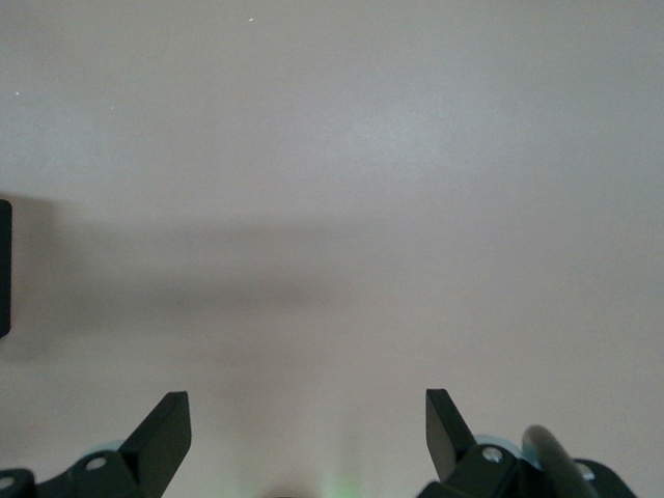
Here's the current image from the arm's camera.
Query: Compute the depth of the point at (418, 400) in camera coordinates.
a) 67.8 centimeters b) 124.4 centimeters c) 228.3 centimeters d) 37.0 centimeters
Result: a) 67.8 centimeters
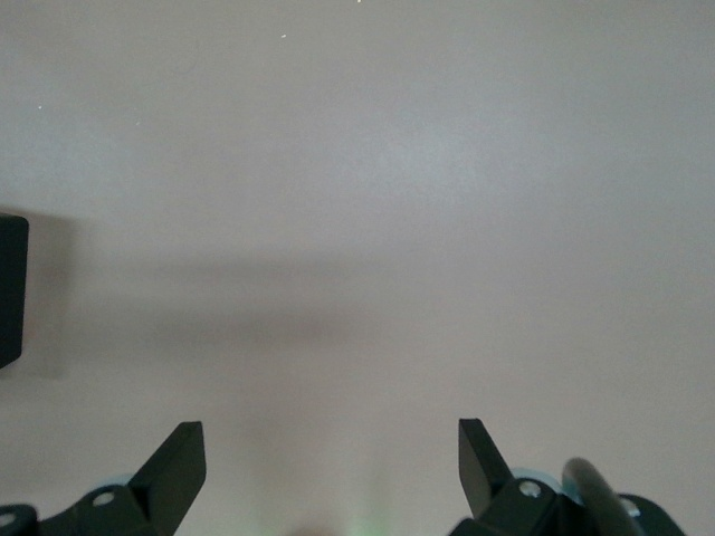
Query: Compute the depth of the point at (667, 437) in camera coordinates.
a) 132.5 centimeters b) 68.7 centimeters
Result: b) 68.7 centimeters
